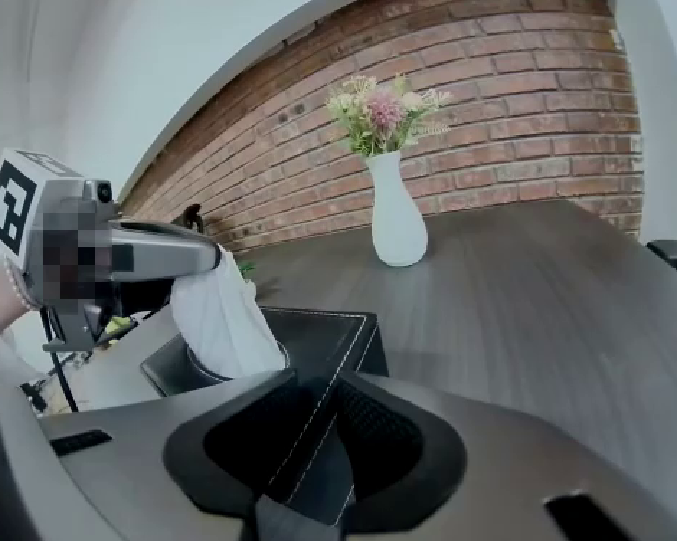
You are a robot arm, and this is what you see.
[request] Need to know how much deeper the spot at pixel (333, 123) is than the spot at pixel (195, 289). Answer in mm.
[reply] About 462 mm.
[request] nearer the camera? the spot at pixel (166, 312) or the spot at pixel (516, 239)
[reply] The spot at pixel (516, 239).
[request] depth of the spot at pixel (323, 215)
Answer in mm.
[reply] About 773 mm.
[request] Which is farther out, the spot at pixel (278, 321) or the spot at pixel (457, 183)?
[reply] The spot at pixel (457, 183).
[request] Measure the straight-line distance from the spot at pixel (195, 289) to the spot at pixel (457, 183). Answer in mm.
[reply] About 676 mm.
[request] What's the straight distance from the spot at pixel (323, 215) over to the spot at pixel (278, 321), in mm?
[reply] About 656 mm.
